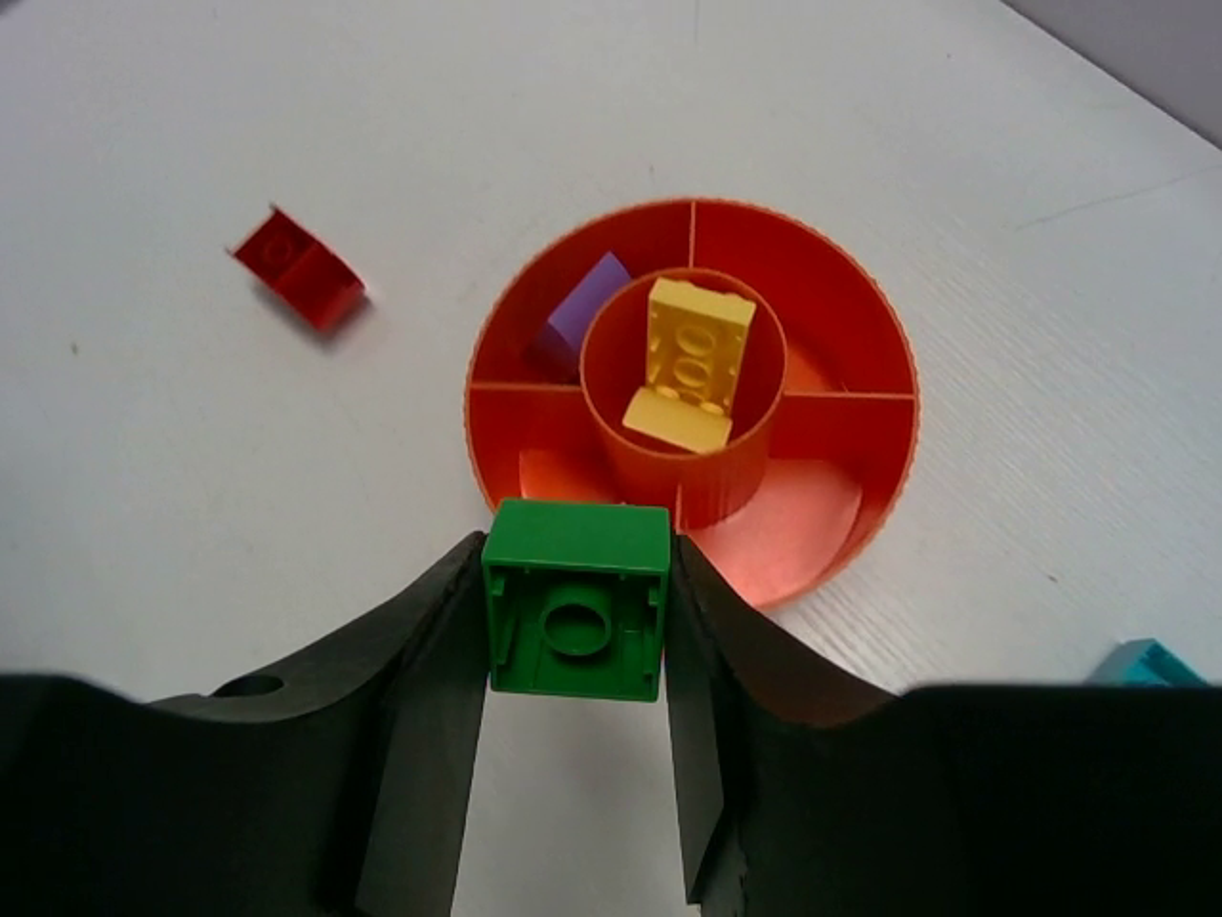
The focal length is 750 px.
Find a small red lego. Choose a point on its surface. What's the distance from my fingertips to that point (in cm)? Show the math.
Where the fingertips would meet: pixel (579, 553), depth ≈ 14.9 cm
Small red lego: pixel (298, 268), depth ≈ 34.1 cm
Forward = object depth - fingertip depth = 34.1 - 14.9 = 19.2 cm
Right of the fingertips ≈ -13.7 cm
Down from the fingertips ≈ -10.9 cm
Distance = √(forward² + right² + down²) = √(19.2² + (-13.7)² + (-10.9)²) = 26.0 cm
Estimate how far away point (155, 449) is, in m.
0.370
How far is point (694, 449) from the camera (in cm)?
22.4
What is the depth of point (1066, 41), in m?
0.380
